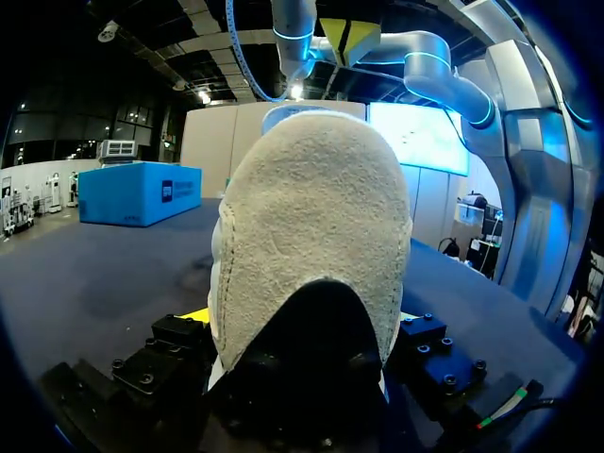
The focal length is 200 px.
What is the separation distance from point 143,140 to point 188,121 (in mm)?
3260

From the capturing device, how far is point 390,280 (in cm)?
6.0

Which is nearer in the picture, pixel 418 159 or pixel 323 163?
pixel 323 163

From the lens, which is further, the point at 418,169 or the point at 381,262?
the point at 418,169

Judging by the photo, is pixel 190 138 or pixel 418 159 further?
pixel 190 138

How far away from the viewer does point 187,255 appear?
0.242 metres

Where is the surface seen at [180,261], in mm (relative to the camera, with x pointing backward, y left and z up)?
(-220, 153, -39)

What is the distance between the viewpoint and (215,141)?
2.183 metres

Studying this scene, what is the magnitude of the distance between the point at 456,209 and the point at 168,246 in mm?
3270

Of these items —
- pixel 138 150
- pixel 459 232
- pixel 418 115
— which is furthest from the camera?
pixel 138 150

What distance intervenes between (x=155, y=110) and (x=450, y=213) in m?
7.113

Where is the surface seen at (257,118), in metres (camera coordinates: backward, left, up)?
(-2.078, 0.518, 1.348)

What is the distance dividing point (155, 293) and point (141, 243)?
0.564 ft

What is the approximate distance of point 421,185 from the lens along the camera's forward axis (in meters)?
2.135

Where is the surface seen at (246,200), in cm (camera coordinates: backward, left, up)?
(-6.2, 1.7, 1.0)

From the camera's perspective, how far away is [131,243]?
24.6 cm

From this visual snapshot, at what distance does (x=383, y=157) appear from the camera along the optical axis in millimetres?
63

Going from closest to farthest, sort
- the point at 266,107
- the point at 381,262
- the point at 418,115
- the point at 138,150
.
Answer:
1. the point at 381,262
2. the point at 418,115
3. the point at 266,107
4. the point at 138,150

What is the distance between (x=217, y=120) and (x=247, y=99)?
292.4cm

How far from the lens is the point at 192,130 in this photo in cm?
216.8

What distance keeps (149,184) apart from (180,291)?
0.319m

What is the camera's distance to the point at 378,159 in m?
0.062

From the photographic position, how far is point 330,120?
62mm
